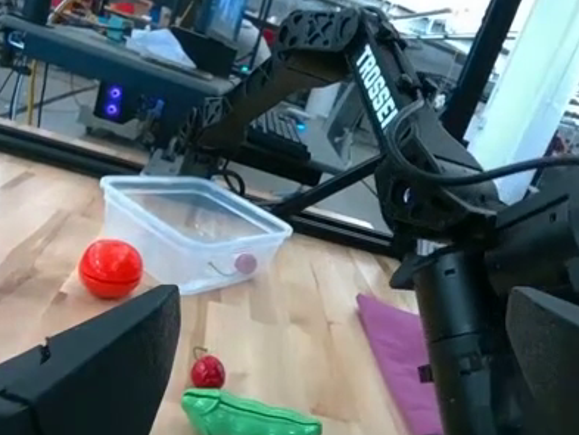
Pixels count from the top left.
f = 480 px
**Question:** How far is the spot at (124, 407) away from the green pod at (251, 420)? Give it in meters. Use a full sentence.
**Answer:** The distance of the spot at (124, 407) from the green pod at (251, 420) is about 0.257 m.

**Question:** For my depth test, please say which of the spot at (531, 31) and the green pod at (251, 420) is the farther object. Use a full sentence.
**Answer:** In this photo, of the spot at (531, 31) and the green pod at (251, 420), the more distant one is the spot at (531, 31).

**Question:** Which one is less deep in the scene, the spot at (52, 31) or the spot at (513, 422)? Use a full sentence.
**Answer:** Looking at the spot at (52, 31) and the spot at (513, 422), the camera sits closer to the spot at (513, 422).

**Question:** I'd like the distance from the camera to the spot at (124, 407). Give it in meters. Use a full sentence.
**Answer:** The spot at (124, 407) has a depth from the camera of 0.080 m.

